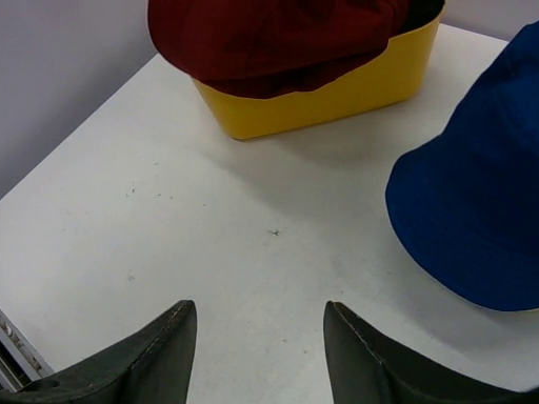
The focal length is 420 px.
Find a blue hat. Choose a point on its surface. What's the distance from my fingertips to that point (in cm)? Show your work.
Where the fingertips would meet: pixel (251, 303), depth: about 14.9 cm
Blue hat: pixel (492, 204), depth: about 27.8 cm
Forward = object depth - fingertip depth = 27.8 - 14.9 = 12.9 cm
Right of the fingertips: about 16.0 cm
Down from the fingertips: about -5.0 cm
Total distance = sqrt(forward^2 + right^2 + down^2) = sqrt(12.9^2 + 16.0^2 + (-5.0)^2) = 21.2 cm
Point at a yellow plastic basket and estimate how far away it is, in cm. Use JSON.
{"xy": [392, 78], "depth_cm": 49.1}
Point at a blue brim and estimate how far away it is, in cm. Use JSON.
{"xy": [495, 278], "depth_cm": 30.5}
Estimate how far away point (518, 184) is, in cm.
25.5
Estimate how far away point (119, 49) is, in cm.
70.5
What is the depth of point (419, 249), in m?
0.330
